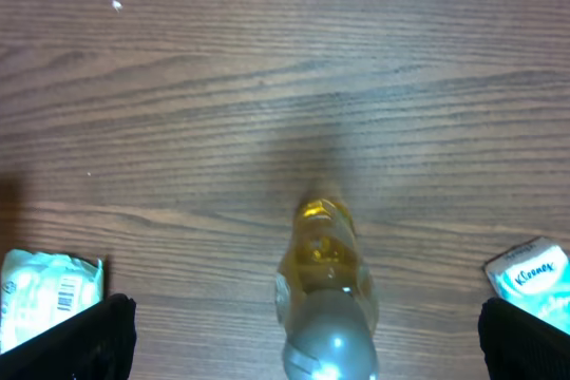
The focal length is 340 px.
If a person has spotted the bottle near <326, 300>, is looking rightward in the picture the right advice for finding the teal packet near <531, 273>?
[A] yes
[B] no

[A]

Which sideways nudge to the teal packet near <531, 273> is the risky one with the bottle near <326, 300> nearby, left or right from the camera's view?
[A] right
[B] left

[B]

